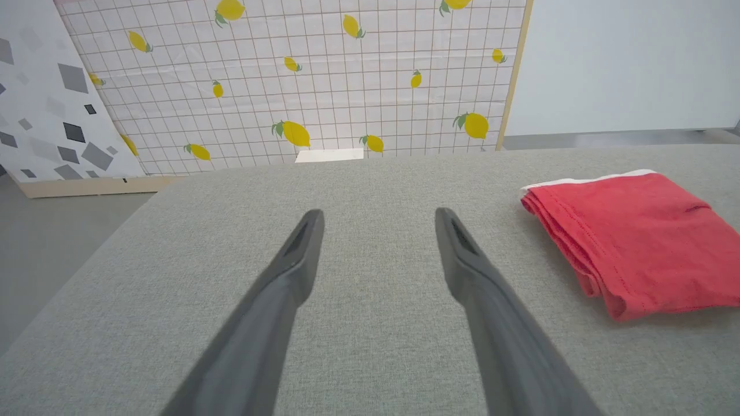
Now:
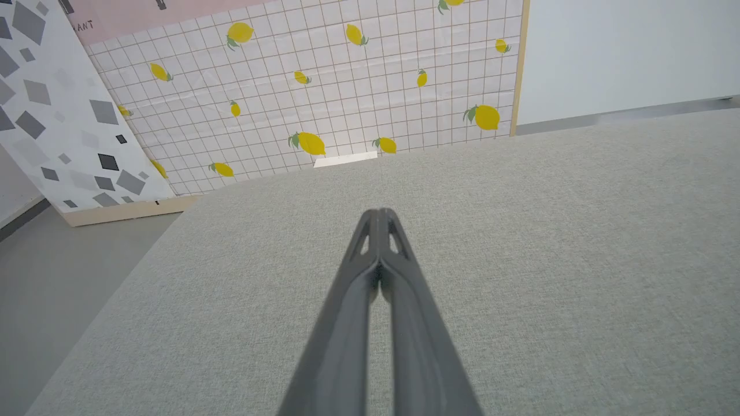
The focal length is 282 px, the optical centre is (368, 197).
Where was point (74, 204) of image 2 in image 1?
[33, 174]
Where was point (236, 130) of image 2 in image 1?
[216, 111]
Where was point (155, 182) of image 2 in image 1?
[124, 159]
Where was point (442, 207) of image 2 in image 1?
[431, 221]
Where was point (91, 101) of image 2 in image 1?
[60, 65]
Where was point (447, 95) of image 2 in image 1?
[440, 99]
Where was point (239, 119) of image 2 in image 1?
[220, 101]
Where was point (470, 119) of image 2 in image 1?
[460, 126]
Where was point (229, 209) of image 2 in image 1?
[201, 201]
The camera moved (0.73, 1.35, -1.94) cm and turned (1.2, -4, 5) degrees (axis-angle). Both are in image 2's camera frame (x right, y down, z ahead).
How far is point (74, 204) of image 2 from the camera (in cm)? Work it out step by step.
In image 1: (33, 174)
Lens distortion: too large to triangulate
Depth ≈ 113.9 cm
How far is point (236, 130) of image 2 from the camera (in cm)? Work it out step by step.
In image 1: (216, 111)
Lens distortion: small
Corrected for the turn = (216, 111) rotated by (-1.2, 4, -5) degrees = (235, 132)
Disparity in y = 132 − 130 = 2 px, too small to triangulate
Depth ≈ 93.2 cm
